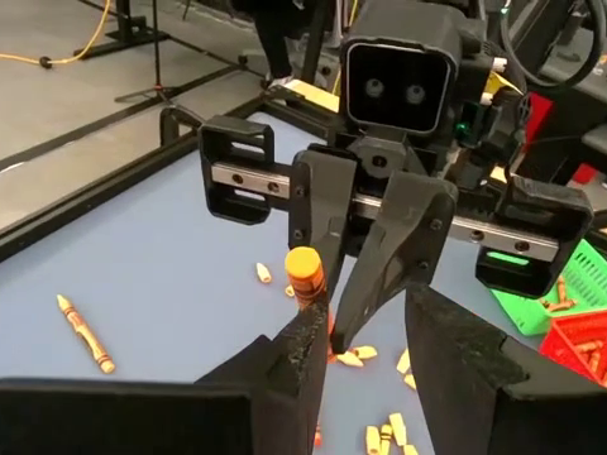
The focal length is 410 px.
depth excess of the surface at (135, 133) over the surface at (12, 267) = 66 inches
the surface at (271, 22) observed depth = 98 inches
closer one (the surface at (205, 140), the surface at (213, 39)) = the surface at (205, 140)
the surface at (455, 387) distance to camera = 3 inches
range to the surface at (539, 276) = 8 inches
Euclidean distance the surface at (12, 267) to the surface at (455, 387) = 17 inches
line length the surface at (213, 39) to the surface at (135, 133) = 58 inches
